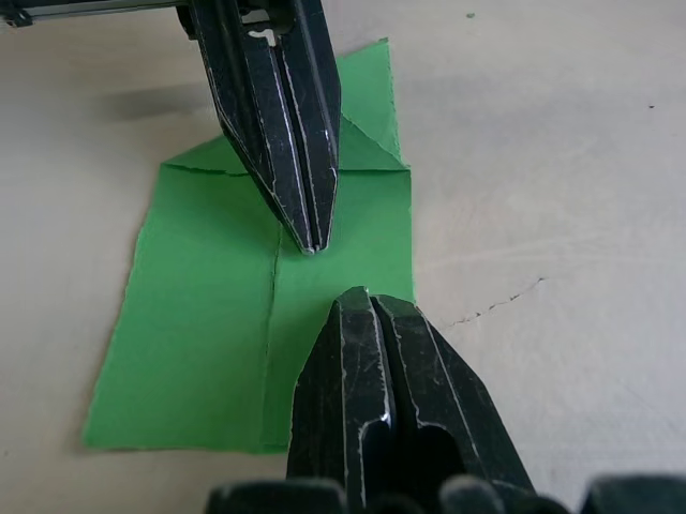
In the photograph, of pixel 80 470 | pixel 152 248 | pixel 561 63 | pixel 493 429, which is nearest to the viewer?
pixel 493 429

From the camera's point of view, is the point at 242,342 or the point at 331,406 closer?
the point at 331,406

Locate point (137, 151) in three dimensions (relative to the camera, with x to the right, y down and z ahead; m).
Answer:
(-0.061, -0.030, 0.124)

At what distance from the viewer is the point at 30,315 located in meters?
0.097

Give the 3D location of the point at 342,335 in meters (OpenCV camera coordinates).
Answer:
(0.000, 0.014, 0.072)

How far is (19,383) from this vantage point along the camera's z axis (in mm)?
89

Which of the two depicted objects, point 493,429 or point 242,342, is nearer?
point 493,429

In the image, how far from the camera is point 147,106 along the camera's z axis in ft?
0.433

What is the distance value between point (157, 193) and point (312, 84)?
53 millimetres

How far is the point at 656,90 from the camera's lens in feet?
0.490

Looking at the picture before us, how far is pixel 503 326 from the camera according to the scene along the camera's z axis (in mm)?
105

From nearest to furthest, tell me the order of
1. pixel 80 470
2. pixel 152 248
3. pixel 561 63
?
pixel 80 470, pixel 152 248, pixel 561 63

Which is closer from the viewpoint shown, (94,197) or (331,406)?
(331,406)

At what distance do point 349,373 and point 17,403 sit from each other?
0.074m

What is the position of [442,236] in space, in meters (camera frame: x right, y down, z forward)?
(0.028, -0.005, 0.118)

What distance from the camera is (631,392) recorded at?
9.7cm

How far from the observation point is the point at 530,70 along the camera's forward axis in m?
0.151

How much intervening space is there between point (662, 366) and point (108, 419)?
12.8 cm

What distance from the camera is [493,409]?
0.063 meters

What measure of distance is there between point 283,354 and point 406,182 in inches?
2.47

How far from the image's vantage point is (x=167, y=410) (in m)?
0.089

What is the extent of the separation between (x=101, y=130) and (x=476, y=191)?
0.379 feet

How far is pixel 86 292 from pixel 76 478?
0.041 m
